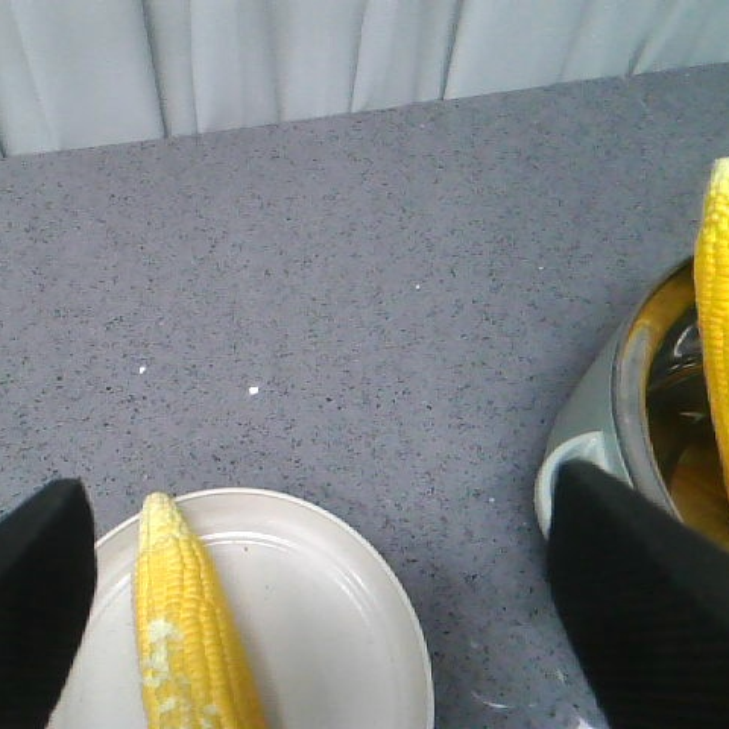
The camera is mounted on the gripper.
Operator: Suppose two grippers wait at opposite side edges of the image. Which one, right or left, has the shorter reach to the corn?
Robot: left
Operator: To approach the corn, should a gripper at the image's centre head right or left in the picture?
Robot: left
